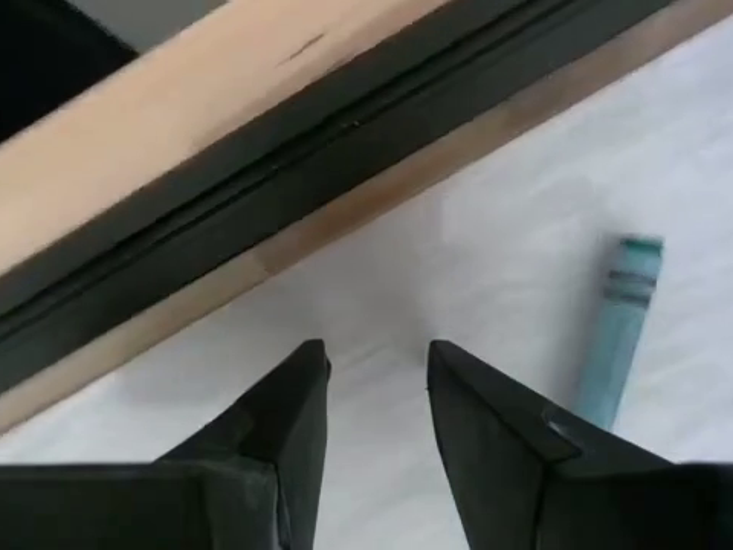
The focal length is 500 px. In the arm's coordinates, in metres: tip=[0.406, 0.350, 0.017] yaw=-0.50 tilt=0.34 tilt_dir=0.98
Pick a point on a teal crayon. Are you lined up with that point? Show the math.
Teal crayon: at (617, 327)
Spot straight below the gripper: (373, 361)
Offset right in the picture ≈ 0.055 m
Offset up in the picture ≈ 0.008 m
Picture right, in the arm's axes = (cos(yaw), sin(yaw)) = (cos(-0.50), sin(-0.50)) = (0.878, -0.479)
Picture up, in the arm's axes = (-sin(yaw), cos(yaw)) = (0.479, 0.878)
Move = offset right * picture right + offset up * picture up = 0.055 * (0.878, -0.479) + 0.008 * (0.479, 0.878) = (0.052, -0.019) m
New position = tip + move = (0.406, 0.350) + (0.052, -0.019) = (0.458, 0.331) m
Distance to move = sqrt(0.052^2 + (-0.019)^2) = 0.055 m
Lined up (within 0.02 m)? 0.055 >= 0.02, so no
